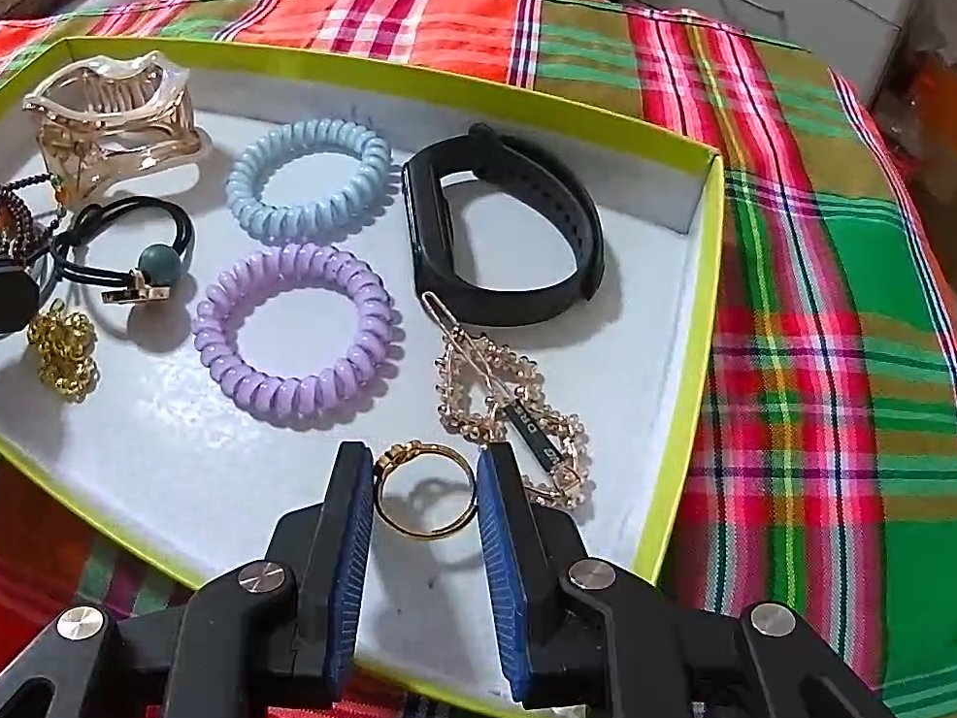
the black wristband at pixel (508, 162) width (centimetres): 5.2
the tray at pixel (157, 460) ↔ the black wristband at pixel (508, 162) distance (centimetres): 13.0
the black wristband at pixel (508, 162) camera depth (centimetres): 17.6
